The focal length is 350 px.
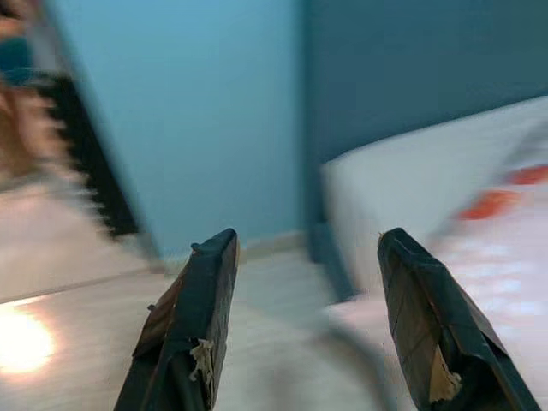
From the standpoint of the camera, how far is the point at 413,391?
7.8cm

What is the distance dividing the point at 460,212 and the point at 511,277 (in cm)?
11.7

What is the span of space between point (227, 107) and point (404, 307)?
0.739 meters

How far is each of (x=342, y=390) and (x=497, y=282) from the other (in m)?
0.535

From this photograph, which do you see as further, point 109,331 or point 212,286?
point 109,331

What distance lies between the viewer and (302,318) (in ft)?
2.842

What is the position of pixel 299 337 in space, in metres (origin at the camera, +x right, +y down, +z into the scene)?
(0.061, 0.326, 0.834)

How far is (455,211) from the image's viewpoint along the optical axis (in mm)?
456

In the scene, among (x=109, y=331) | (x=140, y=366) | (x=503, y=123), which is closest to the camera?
(x=140, y=366)

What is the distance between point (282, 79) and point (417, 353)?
29.97 inches

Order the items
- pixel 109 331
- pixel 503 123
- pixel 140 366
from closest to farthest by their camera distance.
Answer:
pixel 140 366, pixel 503 123, pixel 109 331

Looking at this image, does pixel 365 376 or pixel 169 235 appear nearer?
pixel 365 376

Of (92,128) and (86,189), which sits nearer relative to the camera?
(92,128)

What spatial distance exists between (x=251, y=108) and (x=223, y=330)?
2.448 ft

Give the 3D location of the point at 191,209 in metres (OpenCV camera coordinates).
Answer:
(-0.212, 0.019, 0.893)

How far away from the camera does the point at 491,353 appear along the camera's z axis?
2.42 inches

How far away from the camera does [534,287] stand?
1.125 ft

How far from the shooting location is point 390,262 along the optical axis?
9.5cm

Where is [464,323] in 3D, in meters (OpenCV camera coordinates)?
(0.036, 0.023, 0.066)

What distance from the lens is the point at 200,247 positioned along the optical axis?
0.095 metres

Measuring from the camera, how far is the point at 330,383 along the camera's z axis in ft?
2.535

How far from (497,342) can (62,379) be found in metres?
1.005

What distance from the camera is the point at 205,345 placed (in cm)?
6.5
